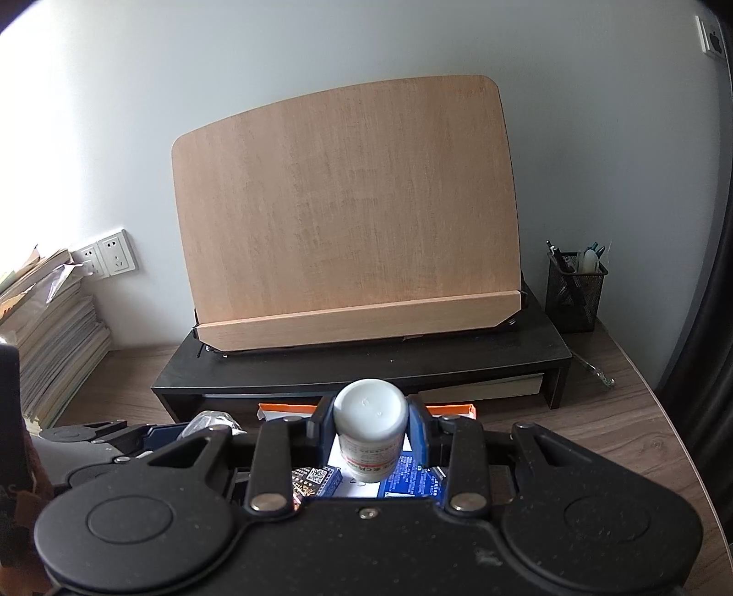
how far away is the surface at (x=507, y=369) from the camera in this shot
a) 15 centimetres
b) 31 centimetres
-> b
How far back from the lens is the surface at (x=660, y=278)?
a) 199 centimetres
b) 96 centimetres
c) 46 centimetres
d) 413 centimetres
-> c
What distance separates the surface at (x=467, y=353) from the camera?
a) 73 centimetres
b) 7 centimetres
c) 15 centimetres
d) 33 centimetres
-> d
Say how far the surface at (x=507, y=369) is from the surface at (x=235, y=236).
a) 50 centimetres
b) 119 centimetres
c) 32 centimetres
d) 77 centimetres
-> c
Taking depth into account, what's the distance between the surface at (x=103, y=316) and the surface at (x=313, y=260)?
a) 24 centimetres
b) 37 centimetres
c) 58 centimetres
-> c
I want to know how far the surface at (x=205, y=317) is from the camera.
a) 22 centimetres
b) 39 centimetres
c) 13 centimetres
d) 69 centimetres
-> b
Estimate the camera's range to the surface at (x=235, y=236).
a) 18 centimetres
b) 36 centimetres
-> b
